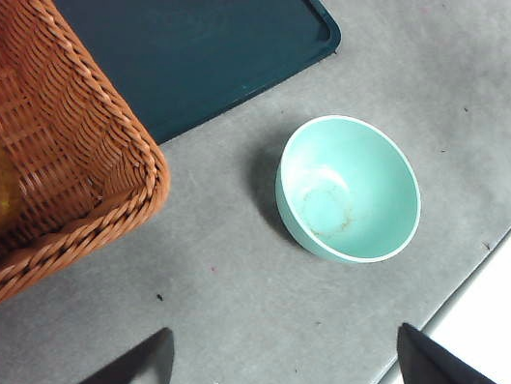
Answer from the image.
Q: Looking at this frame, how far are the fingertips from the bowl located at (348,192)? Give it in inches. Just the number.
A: 10.9
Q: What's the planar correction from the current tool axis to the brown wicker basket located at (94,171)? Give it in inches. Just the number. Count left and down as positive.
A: (5.2, -0.2)
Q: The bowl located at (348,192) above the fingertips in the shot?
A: yes
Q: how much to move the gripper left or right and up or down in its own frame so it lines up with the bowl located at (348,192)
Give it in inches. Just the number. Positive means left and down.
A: (-2.1, 1.2)
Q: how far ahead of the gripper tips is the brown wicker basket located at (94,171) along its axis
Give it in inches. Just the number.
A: 7.5
